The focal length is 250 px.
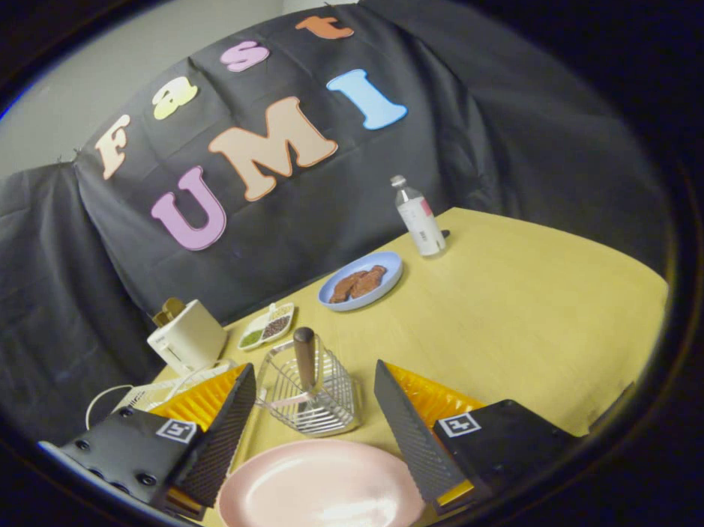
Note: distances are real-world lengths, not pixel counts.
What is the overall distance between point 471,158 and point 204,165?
898mm

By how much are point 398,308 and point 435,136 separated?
62.8 cm

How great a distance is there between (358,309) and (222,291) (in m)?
0.64

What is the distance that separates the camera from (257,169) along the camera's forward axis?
2.331ft

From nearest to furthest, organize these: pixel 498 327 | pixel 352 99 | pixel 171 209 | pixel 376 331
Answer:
1. pixel 498 327
2. pixel 376 331
3. pixel 352 99
4. pixel 171 209

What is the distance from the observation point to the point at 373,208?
756 mm

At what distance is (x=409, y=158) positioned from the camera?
68.4cm

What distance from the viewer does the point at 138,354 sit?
0.63 m

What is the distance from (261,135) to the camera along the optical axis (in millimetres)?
667

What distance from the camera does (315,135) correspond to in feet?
2.24

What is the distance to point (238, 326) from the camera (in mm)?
676

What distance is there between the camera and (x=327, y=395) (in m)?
0.18

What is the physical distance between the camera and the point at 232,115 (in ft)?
2.06

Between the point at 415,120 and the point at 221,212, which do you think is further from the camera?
the point at 221,212

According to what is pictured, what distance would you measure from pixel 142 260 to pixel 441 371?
108.6 centimetres

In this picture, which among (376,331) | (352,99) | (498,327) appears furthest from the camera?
(352,99)

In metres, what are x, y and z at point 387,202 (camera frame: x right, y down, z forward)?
(0.116, -0.218, 0.743)

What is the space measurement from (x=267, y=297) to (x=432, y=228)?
666 mm

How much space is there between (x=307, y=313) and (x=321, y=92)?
0.79 meters

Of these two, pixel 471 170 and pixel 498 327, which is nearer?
pixel 498 327

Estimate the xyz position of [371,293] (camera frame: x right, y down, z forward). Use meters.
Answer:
(0.035, 0.061, 0.428)

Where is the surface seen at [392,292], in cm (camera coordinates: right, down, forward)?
(7.6, 6.0, 44.8)
